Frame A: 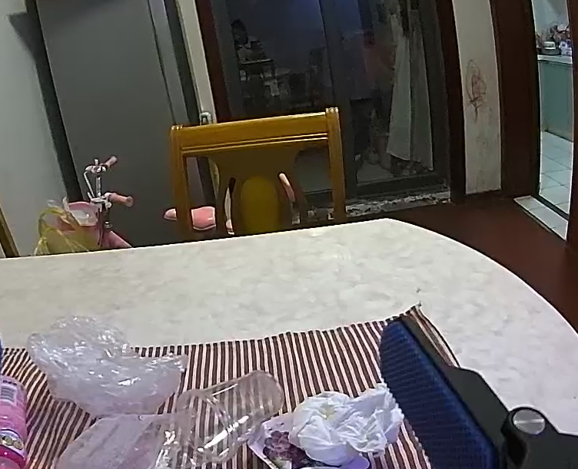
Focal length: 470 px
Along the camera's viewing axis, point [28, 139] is 171 centimeters out.
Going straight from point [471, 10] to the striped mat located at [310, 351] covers 266 centimeters.
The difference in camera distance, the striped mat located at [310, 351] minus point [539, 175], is -231 centimeters.
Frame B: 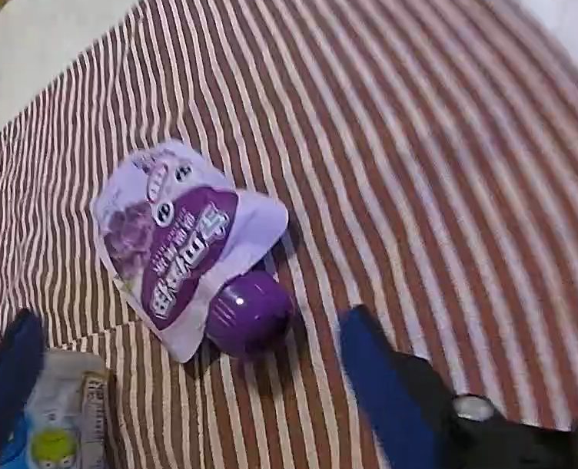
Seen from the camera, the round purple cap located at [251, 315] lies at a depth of 16 centimeters.
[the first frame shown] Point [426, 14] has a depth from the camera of 261 centimeters.
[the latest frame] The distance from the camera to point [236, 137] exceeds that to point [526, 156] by 7 centimeters.
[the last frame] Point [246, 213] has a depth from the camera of 18 centimeters.
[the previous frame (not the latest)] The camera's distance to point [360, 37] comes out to 276 centimeters.
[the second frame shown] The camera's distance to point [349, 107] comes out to 19 centimeters.
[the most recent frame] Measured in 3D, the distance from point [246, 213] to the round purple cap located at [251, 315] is 4 centimeters.
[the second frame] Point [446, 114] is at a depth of 16 centimeters.
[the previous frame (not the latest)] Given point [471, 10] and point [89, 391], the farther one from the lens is point [471, 10].
